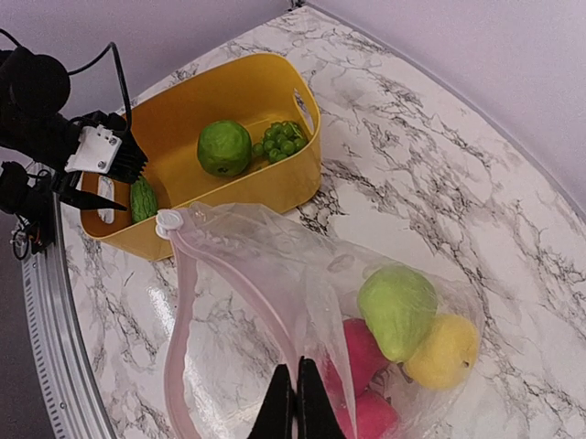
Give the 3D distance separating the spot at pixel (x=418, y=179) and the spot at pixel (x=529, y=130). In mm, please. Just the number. 206
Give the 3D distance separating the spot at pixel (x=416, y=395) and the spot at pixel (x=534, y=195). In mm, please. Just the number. 308
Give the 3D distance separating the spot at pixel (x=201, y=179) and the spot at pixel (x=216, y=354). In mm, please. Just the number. 251
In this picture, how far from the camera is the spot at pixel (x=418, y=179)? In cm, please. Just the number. 39.0
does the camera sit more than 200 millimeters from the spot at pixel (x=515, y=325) yes
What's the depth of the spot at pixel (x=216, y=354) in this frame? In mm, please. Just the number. 348
